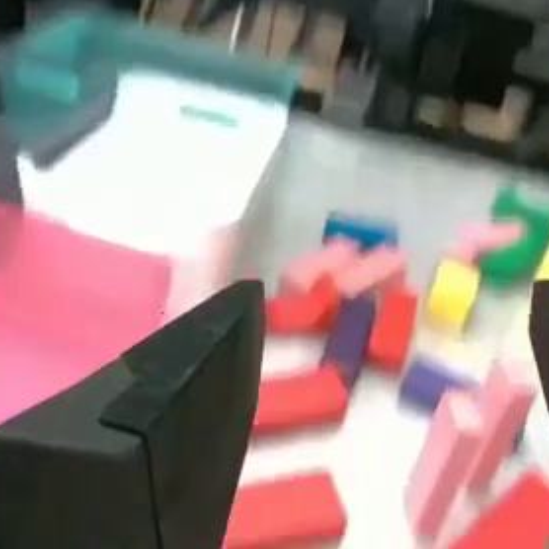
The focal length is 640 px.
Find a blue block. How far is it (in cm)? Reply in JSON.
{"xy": [368, 232], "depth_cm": 52.1}
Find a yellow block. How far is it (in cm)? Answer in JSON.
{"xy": [455, 285], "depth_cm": 45.7}
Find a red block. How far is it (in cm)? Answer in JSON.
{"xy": [303, 395], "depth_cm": 35.4}
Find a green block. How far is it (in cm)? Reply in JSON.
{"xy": [508, 265], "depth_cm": 51.5}
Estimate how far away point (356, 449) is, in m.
0.349
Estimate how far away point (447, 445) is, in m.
0.287
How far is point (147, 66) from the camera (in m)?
0.714
